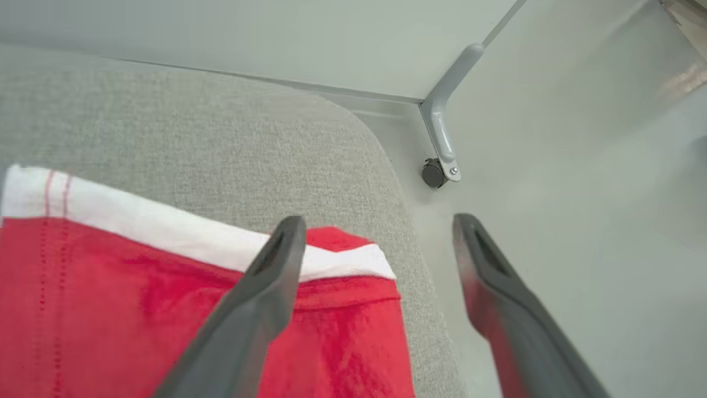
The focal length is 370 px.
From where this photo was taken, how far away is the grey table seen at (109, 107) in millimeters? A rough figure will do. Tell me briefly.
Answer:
Estimated at 207mm.
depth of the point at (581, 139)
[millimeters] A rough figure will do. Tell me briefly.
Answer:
The depth is 1242mm.
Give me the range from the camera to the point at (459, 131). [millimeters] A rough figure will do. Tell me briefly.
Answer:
Approximately 957mm.
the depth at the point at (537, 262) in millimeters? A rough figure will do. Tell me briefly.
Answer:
The camera is 879mm from the point at (537, 262).
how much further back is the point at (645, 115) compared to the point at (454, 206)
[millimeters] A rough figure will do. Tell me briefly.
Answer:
My estimate is 750mm.
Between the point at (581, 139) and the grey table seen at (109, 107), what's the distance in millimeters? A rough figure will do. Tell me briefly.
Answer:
It comes to 1393mm.
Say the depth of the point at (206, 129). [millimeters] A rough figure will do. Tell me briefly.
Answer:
Looks like 227mm.
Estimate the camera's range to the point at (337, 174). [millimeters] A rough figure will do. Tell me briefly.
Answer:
The depth is 259mm.
